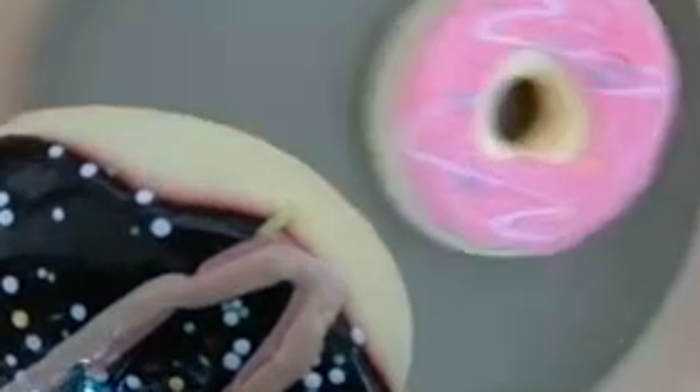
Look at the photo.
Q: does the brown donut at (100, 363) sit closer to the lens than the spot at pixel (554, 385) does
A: yes
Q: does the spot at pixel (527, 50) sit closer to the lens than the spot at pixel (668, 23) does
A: yes
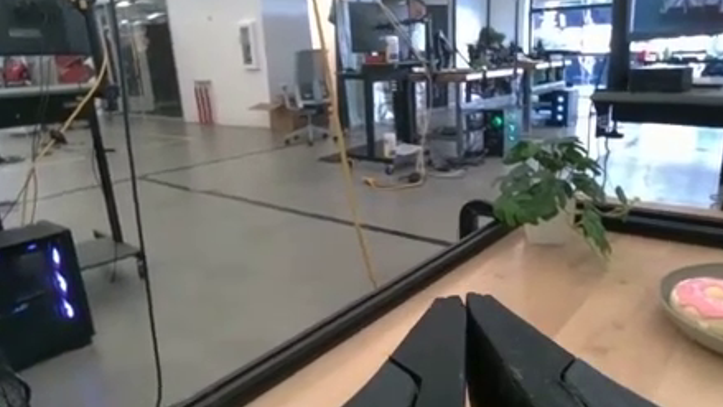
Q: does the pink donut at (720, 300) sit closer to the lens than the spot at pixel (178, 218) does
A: yes
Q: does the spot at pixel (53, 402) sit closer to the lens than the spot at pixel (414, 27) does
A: yes
